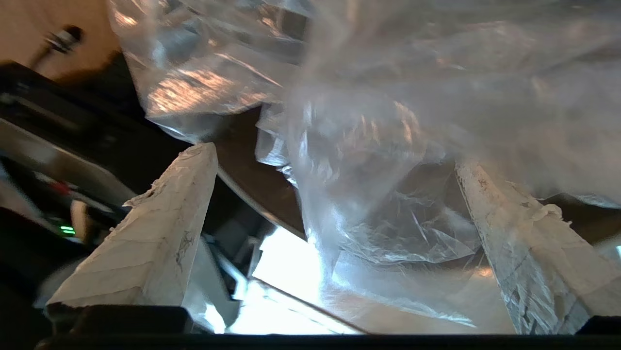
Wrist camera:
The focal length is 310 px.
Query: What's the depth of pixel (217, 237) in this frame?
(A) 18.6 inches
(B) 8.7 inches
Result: (A) 18.6 inches
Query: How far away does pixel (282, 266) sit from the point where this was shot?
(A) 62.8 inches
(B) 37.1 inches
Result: (B) 37.1 inches
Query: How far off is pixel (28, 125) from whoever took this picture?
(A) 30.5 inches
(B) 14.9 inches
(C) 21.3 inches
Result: (B) 14.9 inches
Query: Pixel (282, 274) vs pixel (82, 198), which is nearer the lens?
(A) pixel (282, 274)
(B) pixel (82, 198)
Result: (B) pixel (82, 198)
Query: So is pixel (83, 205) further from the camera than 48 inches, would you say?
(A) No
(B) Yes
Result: (A) No
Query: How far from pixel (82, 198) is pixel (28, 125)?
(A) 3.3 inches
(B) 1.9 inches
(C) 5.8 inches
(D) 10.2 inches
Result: (C) 5.8 inches
